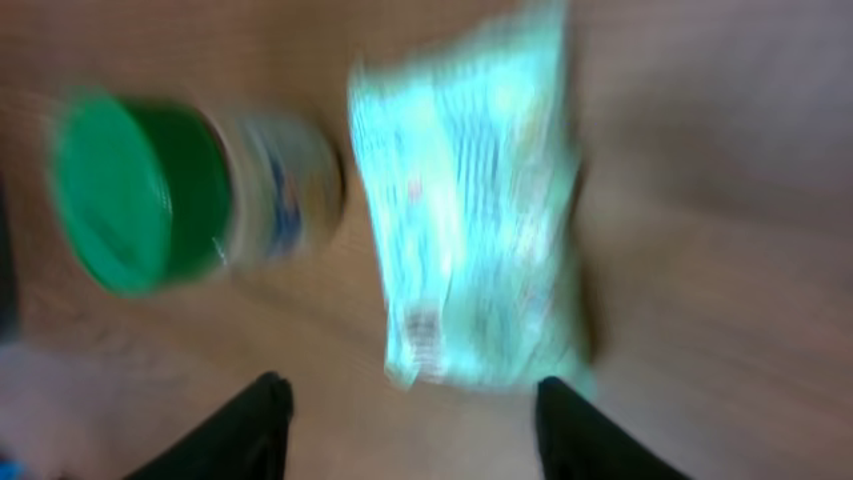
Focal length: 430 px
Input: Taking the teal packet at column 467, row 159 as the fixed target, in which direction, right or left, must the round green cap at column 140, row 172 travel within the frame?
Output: right
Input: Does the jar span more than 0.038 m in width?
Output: yes
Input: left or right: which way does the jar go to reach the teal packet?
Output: right
